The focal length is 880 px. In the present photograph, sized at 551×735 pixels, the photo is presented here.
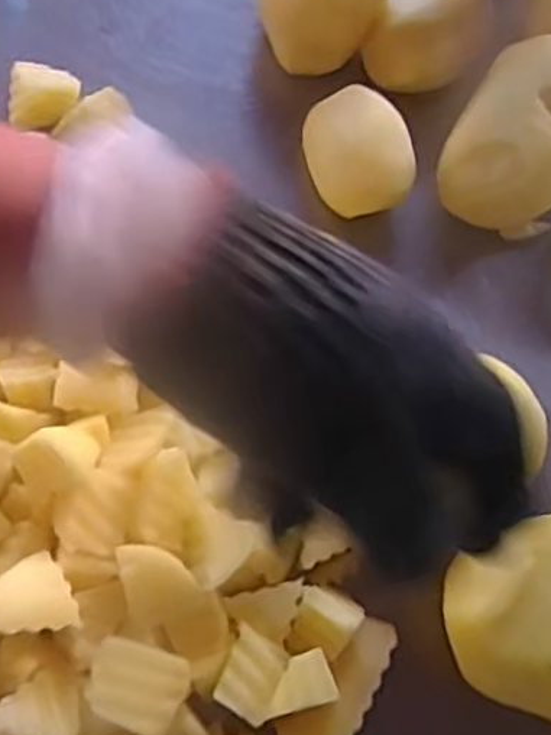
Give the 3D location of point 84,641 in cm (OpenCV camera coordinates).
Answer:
(-7.1, 10.1, 32.7)

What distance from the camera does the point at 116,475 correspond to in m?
0.34

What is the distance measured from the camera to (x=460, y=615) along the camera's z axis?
1.095 ft

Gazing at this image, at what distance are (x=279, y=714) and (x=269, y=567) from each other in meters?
0.05

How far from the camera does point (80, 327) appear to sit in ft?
0.64

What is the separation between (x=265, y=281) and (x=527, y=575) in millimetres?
192

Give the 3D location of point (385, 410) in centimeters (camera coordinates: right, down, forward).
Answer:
(2.5, 1.0, 19.9)

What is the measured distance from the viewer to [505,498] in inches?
9.98

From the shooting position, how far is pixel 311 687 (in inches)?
13.05

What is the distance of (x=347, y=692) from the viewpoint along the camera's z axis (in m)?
0.34

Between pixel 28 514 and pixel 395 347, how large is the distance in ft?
0.65

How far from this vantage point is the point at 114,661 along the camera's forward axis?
0.32 meters

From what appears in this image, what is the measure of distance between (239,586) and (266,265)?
0.19m

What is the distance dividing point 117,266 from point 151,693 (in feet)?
0.63

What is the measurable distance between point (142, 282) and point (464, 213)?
25.5 cm

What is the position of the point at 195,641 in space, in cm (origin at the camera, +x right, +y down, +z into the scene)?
(-3.0, 10.4, 33.7)

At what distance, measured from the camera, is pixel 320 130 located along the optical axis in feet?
1.32

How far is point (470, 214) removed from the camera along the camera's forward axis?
404 mm
